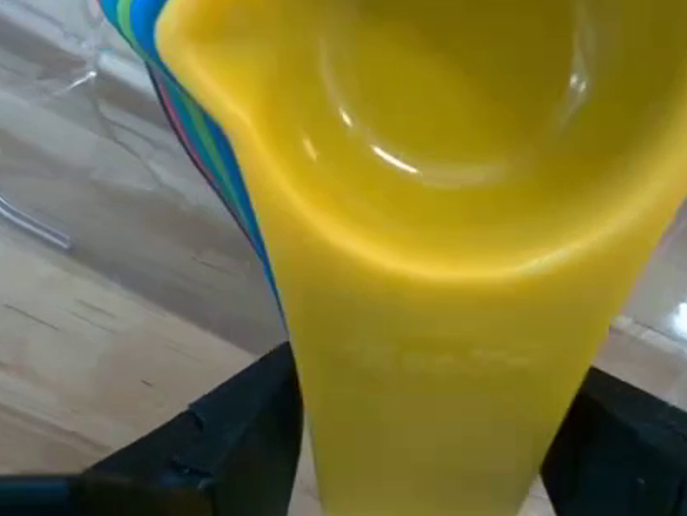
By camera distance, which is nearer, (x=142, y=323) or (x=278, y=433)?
(x=278, y=433)

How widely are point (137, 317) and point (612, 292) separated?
141mm

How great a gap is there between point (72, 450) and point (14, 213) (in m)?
0.087

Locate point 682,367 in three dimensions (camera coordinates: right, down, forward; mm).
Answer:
(102, 33, 156)

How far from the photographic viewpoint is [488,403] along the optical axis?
73mm

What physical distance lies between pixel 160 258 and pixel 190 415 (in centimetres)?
9.2

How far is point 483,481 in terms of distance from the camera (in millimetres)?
85

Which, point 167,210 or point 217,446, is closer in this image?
point 217,446

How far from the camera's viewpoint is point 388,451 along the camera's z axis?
0.268ft

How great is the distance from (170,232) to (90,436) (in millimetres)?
86

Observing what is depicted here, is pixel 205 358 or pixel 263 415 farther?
pixel 205 358

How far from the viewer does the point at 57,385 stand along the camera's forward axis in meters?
0.178

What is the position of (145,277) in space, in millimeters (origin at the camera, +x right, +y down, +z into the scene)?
(-57, 6, 159)

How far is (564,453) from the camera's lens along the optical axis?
0.272 ft

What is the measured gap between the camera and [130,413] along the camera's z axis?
0.592ft

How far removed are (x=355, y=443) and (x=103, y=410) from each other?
0.429 ft

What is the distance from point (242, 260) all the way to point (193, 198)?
2.1cm

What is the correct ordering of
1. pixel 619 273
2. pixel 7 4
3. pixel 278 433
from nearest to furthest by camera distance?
pixel 619 273 → pixel 278 433 → pixel 7 4

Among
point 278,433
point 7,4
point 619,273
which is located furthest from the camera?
point 7,4

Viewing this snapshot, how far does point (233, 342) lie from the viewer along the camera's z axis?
166 mm

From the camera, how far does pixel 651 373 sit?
15.8 cm

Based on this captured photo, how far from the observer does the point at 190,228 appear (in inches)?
5.95

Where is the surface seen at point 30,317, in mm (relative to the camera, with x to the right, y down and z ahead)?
(-96, 18, 168)
